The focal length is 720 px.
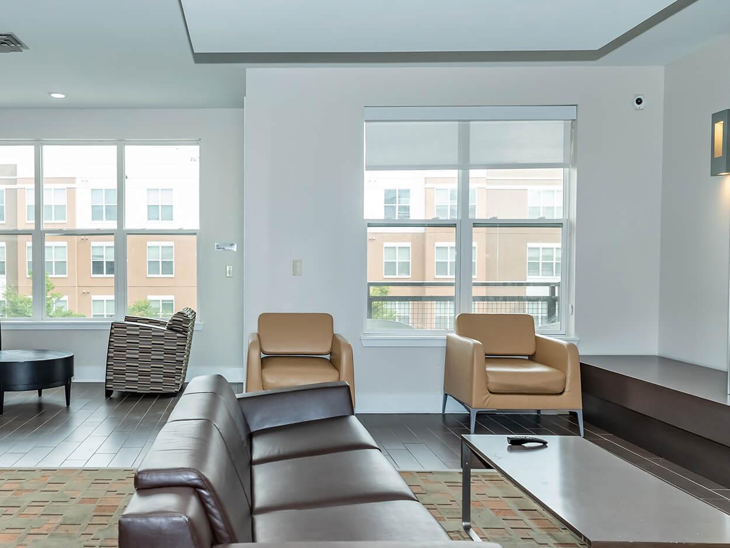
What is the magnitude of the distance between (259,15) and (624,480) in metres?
3.61

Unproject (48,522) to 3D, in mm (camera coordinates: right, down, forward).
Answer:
(-1480, 1157, 3181)

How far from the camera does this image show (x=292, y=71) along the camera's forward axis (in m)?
6.08

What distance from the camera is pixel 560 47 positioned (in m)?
5.86

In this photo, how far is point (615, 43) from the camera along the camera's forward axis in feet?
18.9

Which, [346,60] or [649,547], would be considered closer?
[649,547]

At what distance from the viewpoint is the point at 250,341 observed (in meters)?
5.45

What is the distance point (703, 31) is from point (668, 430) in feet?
9.42

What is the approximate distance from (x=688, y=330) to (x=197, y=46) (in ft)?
14.5

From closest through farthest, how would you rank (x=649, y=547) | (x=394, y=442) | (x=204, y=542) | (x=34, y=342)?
(x=204, y=542)
(x=649, y=547)
(x=394, y=442)
(x=34, y=342)

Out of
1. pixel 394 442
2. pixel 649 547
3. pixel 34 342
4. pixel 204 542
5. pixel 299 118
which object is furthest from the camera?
pixel 34 342

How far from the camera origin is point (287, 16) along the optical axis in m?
4.82

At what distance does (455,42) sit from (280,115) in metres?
1.51

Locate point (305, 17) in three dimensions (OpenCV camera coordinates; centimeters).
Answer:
(-41, -169, 486)

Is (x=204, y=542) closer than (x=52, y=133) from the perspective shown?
Yes

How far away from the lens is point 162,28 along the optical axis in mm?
5027

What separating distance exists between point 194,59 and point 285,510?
176 inches

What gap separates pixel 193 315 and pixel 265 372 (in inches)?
84.0

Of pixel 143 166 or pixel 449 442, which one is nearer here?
pixel 449 442

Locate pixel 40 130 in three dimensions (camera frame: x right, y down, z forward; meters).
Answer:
(-3.51, -1.55, 7.55)

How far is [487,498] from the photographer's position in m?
3.72

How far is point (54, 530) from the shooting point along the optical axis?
121 inches

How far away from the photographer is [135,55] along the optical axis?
565cm
